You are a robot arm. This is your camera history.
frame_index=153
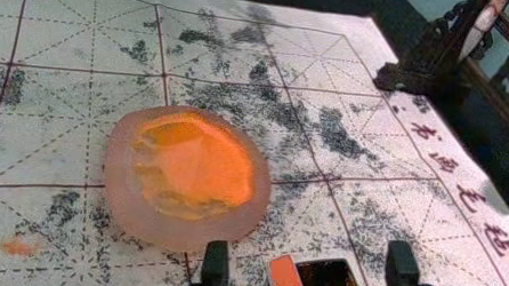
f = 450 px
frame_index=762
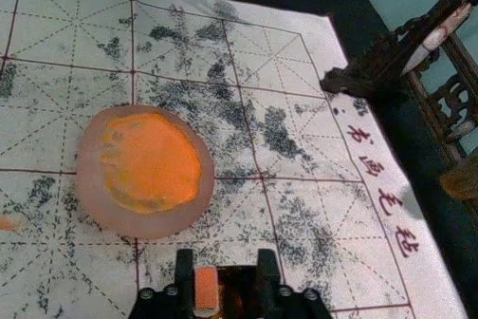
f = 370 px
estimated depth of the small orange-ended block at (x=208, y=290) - 0.144 m
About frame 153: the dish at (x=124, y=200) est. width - 0.095 m
